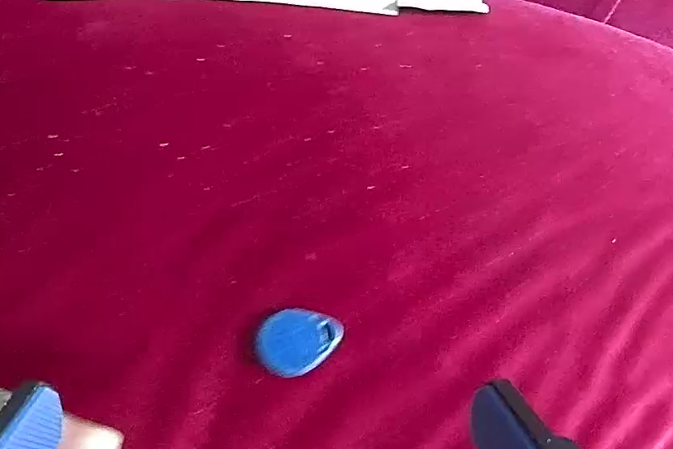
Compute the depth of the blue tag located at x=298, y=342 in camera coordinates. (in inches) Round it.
About 8in.

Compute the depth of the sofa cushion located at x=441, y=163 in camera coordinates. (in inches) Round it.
About 9in.

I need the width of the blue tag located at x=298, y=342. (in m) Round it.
About 0.03m.

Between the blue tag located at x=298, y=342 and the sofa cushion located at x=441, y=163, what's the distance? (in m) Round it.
About 0.12m.

